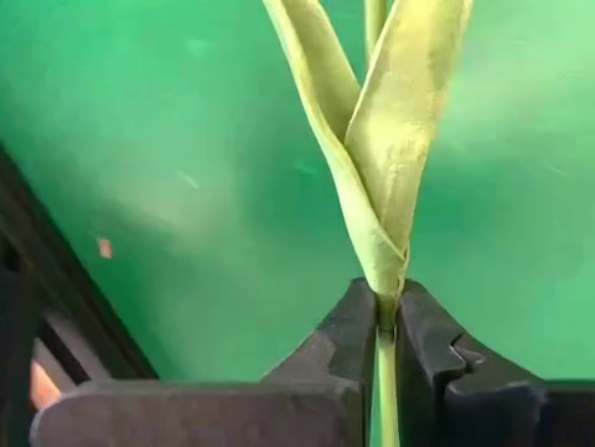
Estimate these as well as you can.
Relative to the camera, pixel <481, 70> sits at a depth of 118 mm.
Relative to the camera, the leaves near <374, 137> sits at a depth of 96 mm.
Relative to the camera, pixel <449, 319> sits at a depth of 77 mm.
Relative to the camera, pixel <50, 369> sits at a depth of 140 mm.
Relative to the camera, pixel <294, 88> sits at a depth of 125 mm.
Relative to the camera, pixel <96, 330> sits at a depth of 147 mm.
